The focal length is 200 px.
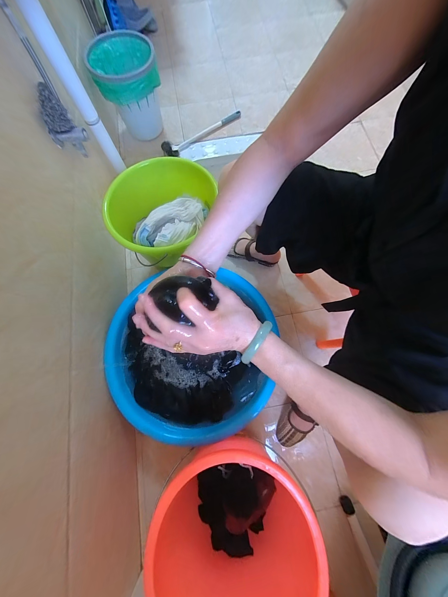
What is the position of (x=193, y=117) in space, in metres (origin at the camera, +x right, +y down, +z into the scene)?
(-0.155, -0.924, 1.026)

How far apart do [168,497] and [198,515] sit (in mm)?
320

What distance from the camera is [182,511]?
0.55m

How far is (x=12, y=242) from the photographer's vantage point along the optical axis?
1.226ft

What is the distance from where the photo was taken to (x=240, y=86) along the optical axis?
3.571 feet

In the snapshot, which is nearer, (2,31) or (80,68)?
(2,31)

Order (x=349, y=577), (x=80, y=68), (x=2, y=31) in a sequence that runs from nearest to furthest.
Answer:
1. (x=2, y=31)
2. (x=349, y=577)
3. (x=80, y=68)

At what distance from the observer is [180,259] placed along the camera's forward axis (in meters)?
0.31

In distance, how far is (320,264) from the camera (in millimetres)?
512

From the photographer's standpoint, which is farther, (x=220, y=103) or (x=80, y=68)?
(x=220, y=103)

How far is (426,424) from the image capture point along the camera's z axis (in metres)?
0.20

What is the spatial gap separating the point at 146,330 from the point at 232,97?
54.48 inches

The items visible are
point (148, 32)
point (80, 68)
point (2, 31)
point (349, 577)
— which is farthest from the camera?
point (148, 32)

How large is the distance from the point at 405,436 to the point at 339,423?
5.5cm

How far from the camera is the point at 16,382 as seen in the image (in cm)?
33.1

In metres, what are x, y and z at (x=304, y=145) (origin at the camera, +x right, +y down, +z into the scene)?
(0.105, -0.199, 0.261)

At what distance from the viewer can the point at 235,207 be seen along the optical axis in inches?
11.64

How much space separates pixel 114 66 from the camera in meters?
0.82

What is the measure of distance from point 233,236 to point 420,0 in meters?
0.24

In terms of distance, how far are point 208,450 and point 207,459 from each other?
0.439ft

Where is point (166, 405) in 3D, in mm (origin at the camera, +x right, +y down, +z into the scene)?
(-159, 295, 556)

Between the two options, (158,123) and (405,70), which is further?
(158,123)

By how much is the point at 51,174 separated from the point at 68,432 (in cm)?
61.0
